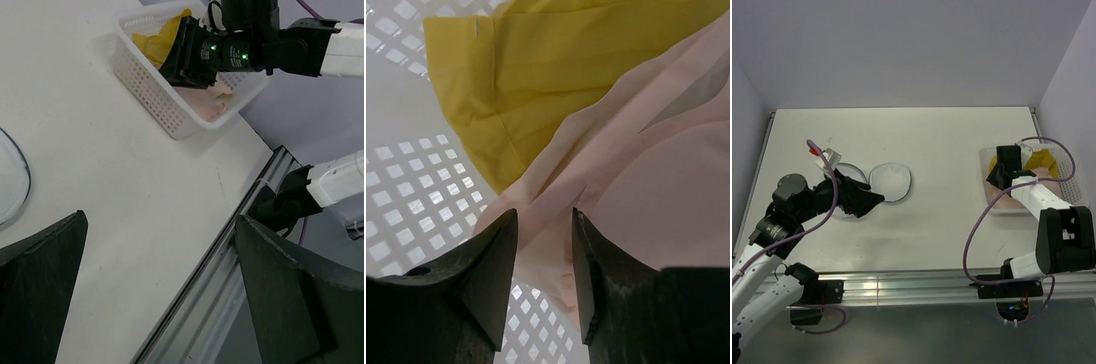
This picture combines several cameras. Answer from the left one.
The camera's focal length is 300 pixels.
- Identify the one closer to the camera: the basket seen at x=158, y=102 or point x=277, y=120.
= basket seen at x=158, y=102
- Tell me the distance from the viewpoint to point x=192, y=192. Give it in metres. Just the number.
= 0.560
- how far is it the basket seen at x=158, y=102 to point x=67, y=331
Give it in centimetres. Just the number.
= 38.5
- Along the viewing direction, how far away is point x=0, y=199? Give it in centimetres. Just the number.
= 36.5
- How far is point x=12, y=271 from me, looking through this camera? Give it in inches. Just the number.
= 3.2
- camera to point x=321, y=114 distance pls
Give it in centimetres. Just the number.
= 73.0
